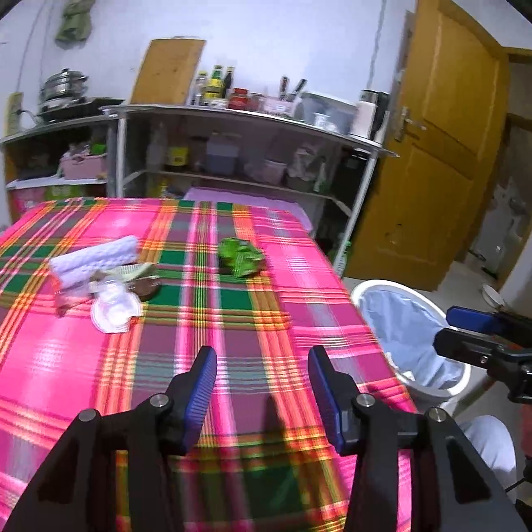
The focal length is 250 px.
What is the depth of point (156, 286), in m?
0.24
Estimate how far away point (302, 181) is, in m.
1.19
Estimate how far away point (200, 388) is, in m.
0.09
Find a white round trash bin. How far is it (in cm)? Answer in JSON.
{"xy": [404, 320], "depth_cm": 44.2}
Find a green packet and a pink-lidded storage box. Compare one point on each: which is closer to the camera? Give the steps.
Green packet: at (240, 257), depth ≈ 30.1 cm
Pink-lidded storage box: at (76, 167), depth ≈ 73.4 cm
Compare the depths: 30.1 < 73.4
Closer to the camera: green packet
